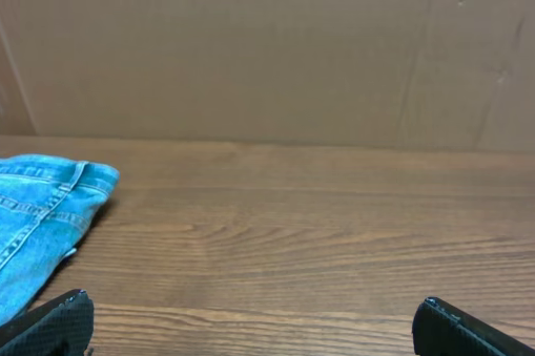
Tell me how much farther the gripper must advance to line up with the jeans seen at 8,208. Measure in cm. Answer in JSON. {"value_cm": 23.0}
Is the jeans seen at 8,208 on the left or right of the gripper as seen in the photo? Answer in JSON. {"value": "left"}
